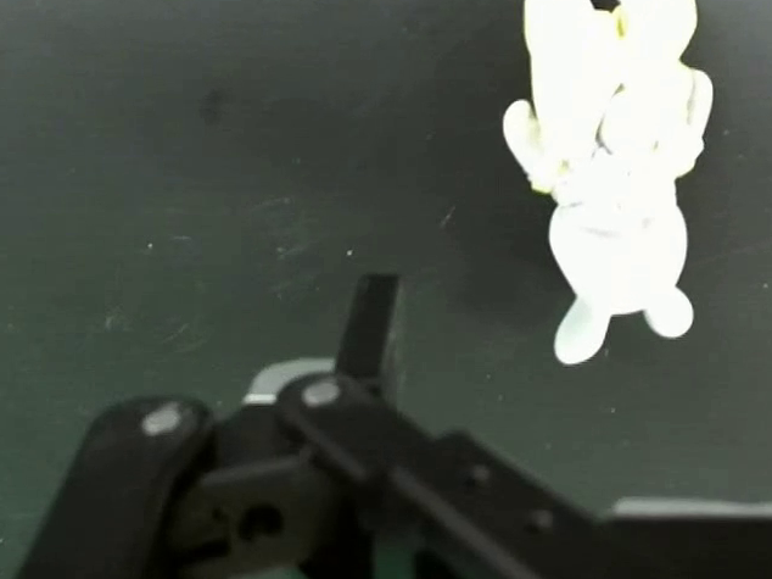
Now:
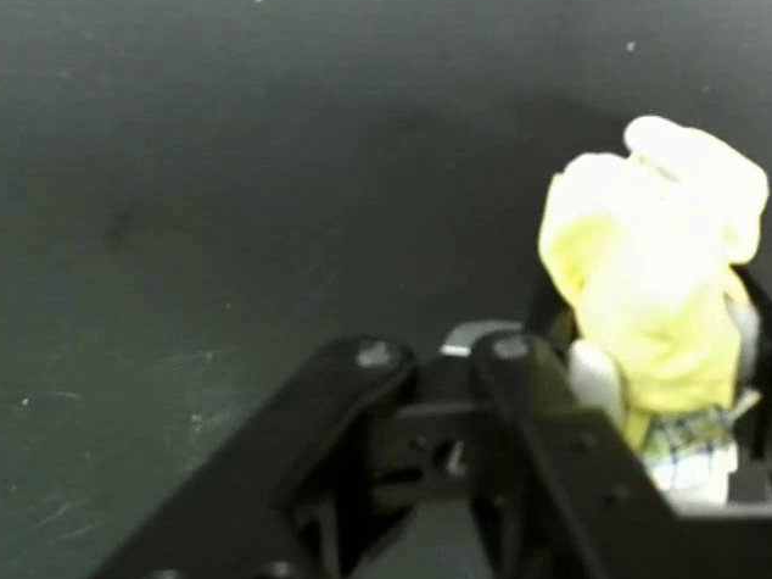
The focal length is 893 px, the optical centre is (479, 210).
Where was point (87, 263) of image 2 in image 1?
[189, 135]
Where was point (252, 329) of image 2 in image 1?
[317, 178]
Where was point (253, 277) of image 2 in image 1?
[315, 137]
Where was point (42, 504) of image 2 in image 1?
[167, 324]
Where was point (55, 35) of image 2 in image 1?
out of view
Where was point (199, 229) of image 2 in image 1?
[271, 103]
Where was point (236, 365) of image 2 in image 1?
[307, 206]
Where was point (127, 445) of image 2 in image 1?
[229, 274]
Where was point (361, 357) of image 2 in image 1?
on the gripper
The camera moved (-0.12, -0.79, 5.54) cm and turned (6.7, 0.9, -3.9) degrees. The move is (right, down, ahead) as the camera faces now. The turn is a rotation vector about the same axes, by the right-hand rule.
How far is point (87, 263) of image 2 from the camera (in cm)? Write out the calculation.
Same point in image 1: (189, 135)
Lens distortion: small
Without the rotation = (189, 135) rotated by (-6.7, -0.9, 3.9) degrees = (177, 219)
Parallax in x = 177 - 87 = 90 px
Pixels from centre = 177 - 479 = -302 px
Depth = (focal length * move right - pixels from centre * move ahead) / parallax = (893 * (-0.12) - (-302) * 5.54) / 90 = (-107.16 - (-1673.08)) / 90 = 1565.92 / 90 = 17.4 cm
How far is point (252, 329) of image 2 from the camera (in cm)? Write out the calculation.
Same point in image 1: (317, 178)
Lens distortion: small
Without the rotation = (317, 178) rotated by (-6.7, -0.9, 3.9) degrees = (301, 271)
Parallax in y = 271 - 329 = -58 px
Pixels from centre = 271 - 210 = 61 px
Depth = (focal length * move down - pixels from centre * move ahead) / parallax = (893 * (-0.79) - 61 * 5.54) / (-58) = (-705.47 - 337.94) / (-58) = -1043.41 / (-58) = 18.0 cm
